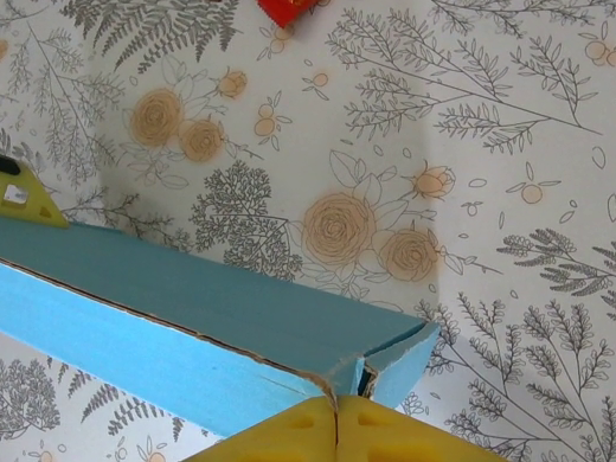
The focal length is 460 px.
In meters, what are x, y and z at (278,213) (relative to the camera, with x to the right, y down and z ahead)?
(-0.016, -0.010, 0.263)

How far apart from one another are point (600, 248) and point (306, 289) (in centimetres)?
13.9

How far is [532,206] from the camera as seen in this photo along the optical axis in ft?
0.71

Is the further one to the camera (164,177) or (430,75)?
(164,177)

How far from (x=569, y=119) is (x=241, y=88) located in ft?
0.60

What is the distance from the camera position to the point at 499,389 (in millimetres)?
205

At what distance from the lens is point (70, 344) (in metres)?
0.12

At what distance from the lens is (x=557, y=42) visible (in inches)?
8.94

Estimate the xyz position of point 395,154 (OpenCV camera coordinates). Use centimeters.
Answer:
(4.6, -4.0, 24.5)

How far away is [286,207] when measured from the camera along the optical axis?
0.26 metres

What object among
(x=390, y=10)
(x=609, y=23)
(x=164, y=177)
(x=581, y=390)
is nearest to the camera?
(x=581, y=390)

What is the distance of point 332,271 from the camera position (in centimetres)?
24.5

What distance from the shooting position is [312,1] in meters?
0.27

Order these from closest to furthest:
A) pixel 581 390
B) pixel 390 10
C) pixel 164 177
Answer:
1. pixel 581 390
2. pixel 390 10
3. pixel 164 177

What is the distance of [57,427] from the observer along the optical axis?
287mm

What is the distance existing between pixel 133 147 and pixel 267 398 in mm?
254

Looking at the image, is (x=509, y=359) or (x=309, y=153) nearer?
(x=509, y=359)

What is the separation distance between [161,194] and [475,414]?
218 millimetres

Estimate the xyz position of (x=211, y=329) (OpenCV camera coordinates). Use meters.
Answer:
(-0.023, 0.024, 0.111)

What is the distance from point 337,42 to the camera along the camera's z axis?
0.27 m

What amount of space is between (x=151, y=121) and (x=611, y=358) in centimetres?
29.1

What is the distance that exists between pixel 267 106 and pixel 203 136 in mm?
45

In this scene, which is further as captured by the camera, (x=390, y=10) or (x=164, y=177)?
(x=164, y=177)
